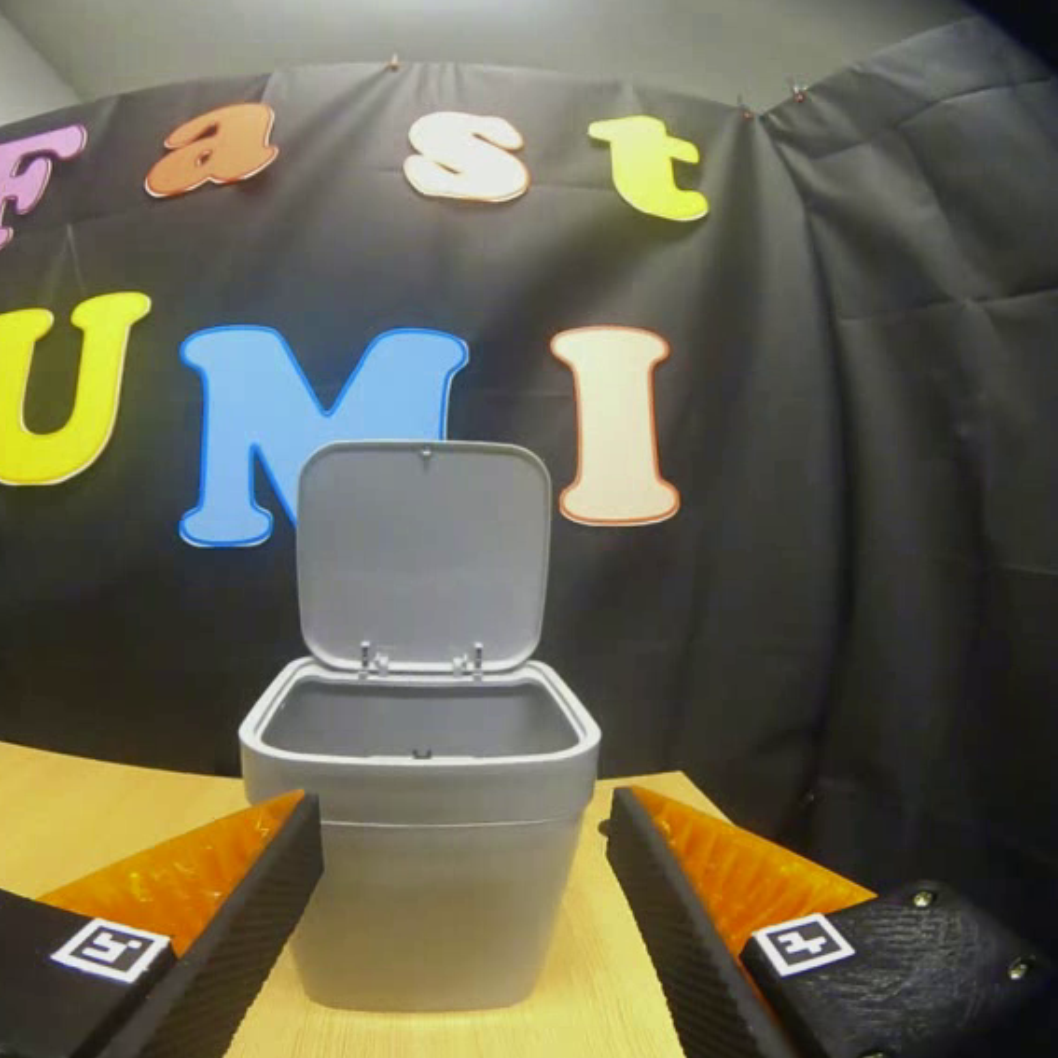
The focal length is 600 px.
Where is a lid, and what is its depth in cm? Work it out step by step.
Pixel: (420, 538)
Edge pixels: (297, 556), (547, 556)
Size in the image = 547 - 297 = 250 px
Actual size ≈ 19.7 cm
Depth = focal length * actual size / size in the image = 600 * 19.7 / 250 = 47.3 cm
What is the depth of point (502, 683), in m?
0.475
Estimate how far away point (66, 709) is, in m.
0.664
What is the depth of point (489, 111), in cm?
70.4
